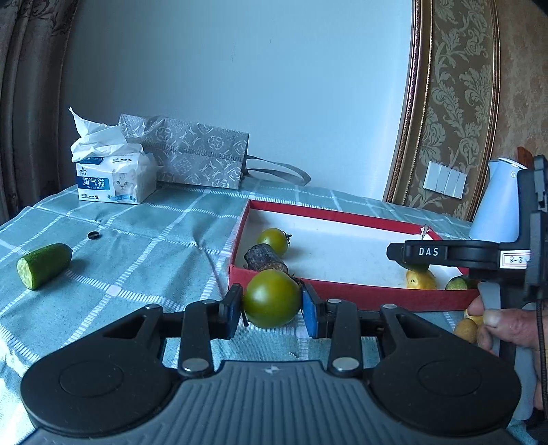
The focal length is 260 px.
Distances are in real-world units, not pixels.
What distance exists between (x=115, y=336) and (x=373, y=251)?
13.81 inches

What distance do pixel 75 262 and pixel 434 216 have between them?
785 millimetres

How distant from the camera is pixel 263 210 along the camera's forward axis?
0.392 meters

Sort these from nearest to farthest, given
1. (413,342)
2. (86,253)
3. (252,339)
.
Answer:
(413,342) < (252,339) < (86,253)

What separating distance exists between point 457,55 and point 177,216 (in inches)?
36.97

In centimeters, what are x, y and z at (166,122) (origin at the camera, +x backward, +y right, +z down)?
(-46.2, -21.4, -21.8)

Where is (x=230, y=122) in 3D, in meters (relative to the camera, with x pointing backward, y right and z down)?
(-0.736, -0.125, -0.326)

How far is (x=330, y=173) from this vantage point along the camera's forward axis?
30.58 inches

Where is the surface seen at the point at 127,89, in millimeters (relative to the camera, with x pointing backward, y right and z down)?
(-689, -499, -482)

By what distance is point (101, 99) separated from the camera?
0.697 m

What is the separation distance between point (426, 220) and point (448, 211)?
0.276 meters

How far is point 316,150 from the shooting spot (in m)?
0.754

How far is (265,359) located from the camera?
0.566 ft

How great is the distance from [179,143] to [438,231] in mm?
608

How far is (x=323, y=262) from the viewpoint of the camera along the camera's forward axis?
309mm

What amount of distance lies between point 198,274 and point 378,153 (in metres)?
0.694

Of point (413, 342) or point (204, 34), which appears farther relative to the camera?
point (204, 34)

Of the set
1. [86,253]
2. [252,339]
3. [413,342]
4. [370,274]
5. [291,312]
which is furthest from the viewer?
[370,274]

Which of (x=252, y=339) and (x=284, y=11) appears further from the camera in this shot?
(x=284, y=11)

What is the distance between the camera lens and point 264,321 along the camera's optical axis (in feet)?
0.407

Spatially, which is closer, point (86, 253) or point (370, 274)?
point (86, 253)

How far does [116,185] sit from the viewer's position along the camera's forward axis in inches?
14.26

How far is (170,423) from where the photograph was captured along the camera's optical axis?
39 millimetres
